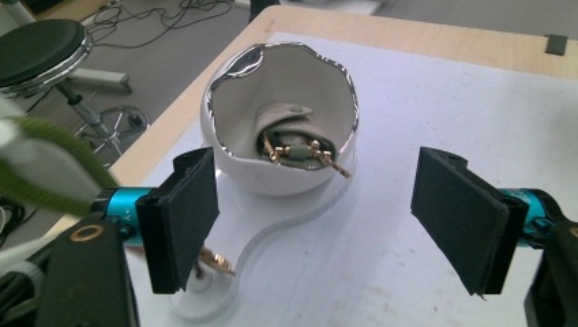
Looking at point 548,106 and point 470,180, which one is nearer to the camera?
point 470,180

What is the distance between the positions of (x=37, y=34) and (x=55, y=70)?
18.8 centimetres

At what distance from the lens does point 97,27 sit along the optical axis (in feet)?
6.488

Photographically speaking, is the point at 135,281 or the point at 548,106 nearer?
the point at 135,281

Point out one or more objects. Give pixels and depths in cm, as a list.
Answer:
- bowl (271, 177): 22.3 cm

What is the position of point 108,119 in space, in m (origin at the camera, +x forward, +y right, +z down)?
(1.254, -0.771, -0.190)

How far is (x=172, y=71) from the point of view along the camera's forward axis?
156.1 cm

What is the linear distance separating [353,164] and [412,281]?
0.119 metres

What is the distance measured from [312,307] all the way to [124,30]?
222.7cm

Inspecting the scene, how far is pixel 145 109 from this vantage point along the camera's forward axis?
55.04 inches

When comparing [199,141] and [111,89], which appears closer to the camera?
[199,141]

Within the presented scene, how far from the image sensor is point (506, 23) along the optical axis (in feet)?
2.042

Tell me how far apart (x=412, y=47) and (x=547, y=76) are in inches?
6.63

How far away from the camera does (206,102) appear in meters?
0.226

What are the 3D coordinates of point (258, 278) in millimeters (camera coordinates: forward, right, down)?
(250, -26, 97)

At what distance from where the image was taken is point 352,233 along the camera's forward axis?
26.3 centimetres

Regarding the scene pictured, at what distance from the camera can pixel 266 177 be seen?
223 millimetres

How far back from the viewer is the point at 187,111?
41.1 centimetres
